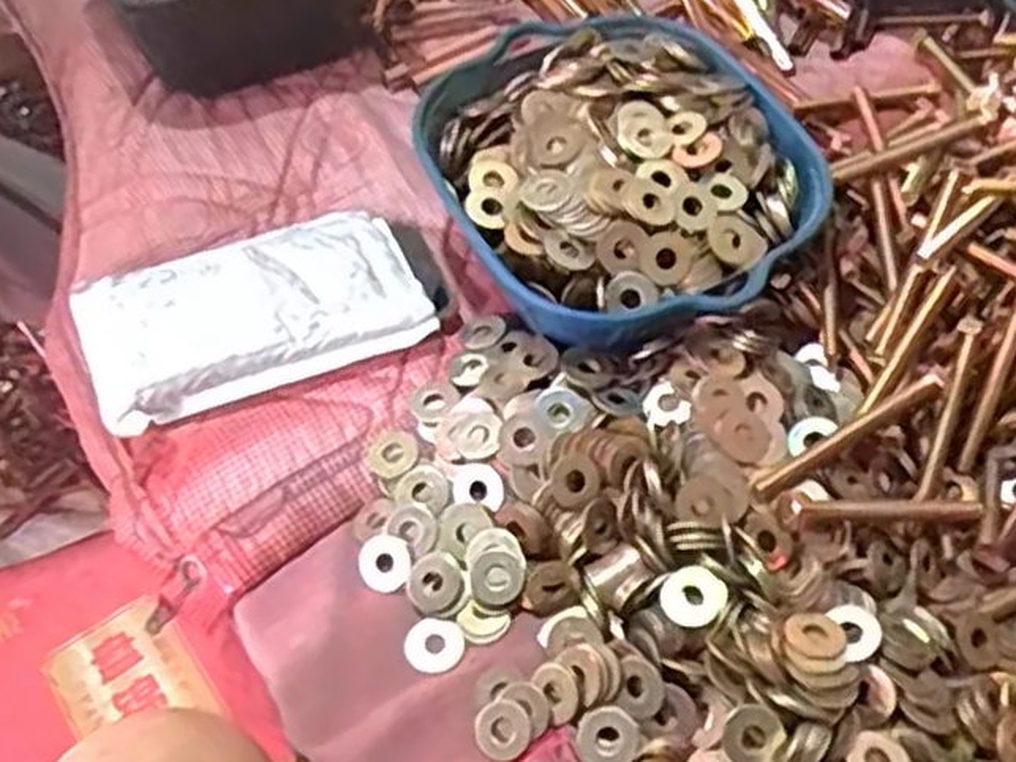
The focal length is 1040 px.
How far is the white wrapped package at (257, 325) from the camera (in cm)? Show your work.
Edge pixels: (85, 365), (431, 253)
Actual size: about 18.3 cm
Size in pixels = sqrt((431 - 85)^2 + (365 - 253)^2) = 364 px
Distance from the camera = focal length * actual size / size in pixels = 1040 * 18.3 / 364 = 52.3 cm
